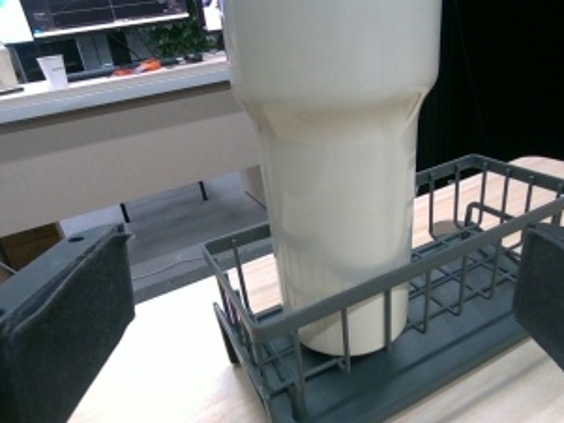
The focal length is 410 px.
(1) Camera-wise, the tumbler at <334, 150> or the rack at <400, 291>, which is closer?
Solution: the tumbler
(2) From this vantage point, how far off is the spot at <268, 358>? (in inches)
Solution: 9.7 inches
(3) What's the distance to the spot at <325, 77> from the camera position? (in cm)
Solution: 15.2 centimetres
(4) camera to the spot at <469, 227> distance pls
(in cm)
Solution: 33.9 centimetres
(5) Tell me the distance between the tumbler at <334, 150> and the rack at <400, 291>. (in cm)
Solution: 9.3 centimetres
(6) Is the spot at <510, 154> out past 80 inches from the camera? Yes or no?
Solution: no
